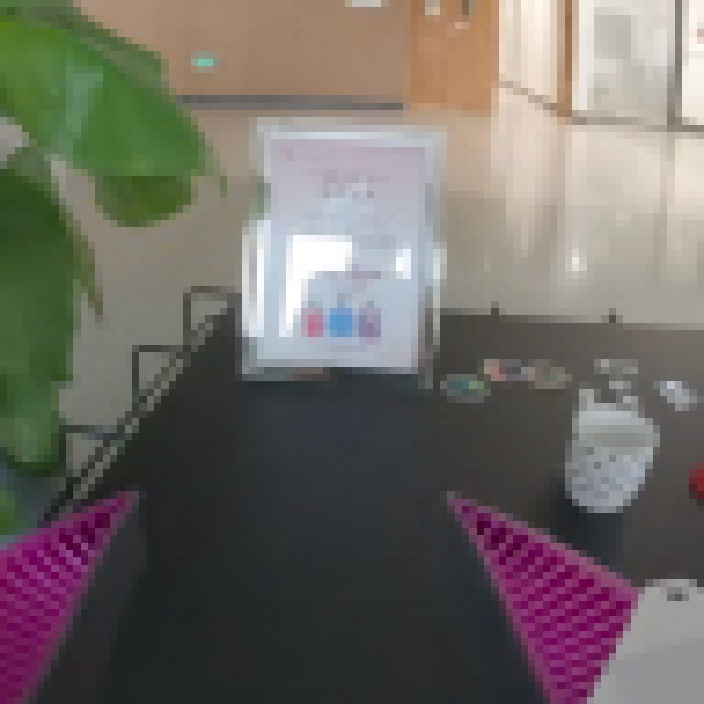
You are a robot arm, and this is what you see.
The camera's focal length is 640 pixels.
(1) How far off is point (575, 223) from whoever took this picture?
Solution: Approx. 3.310 m.
(2) In the actual world, point (458, 685) is how far from point (575, 223)?
Solution: Approx. 3.231 m.
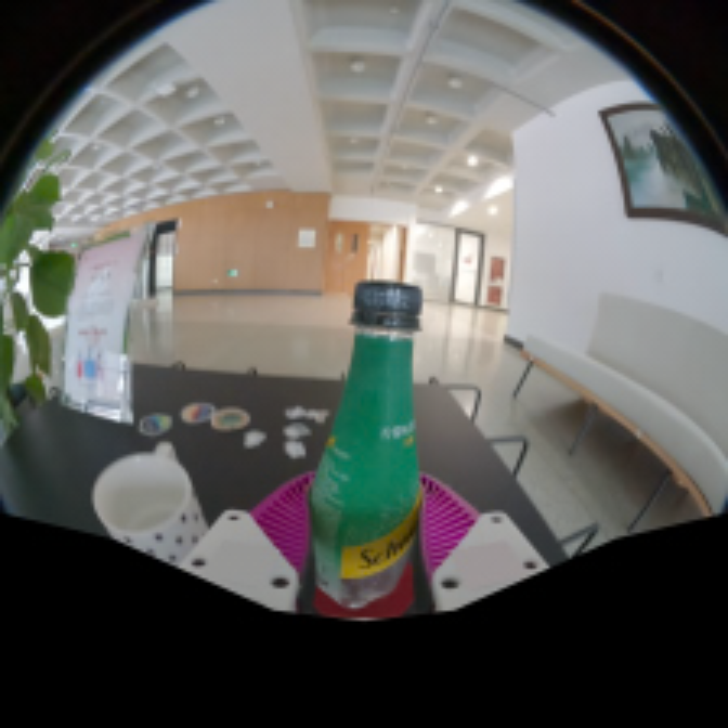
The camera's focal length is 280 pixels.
(3) How far off is point (440, 401) from whoever took this picture?
Solution: Approx. 0.528 m.
(4) In the actual world, point (372, 368) is how far from point (219, 482)?
Solution: Approx. 0.268 m.
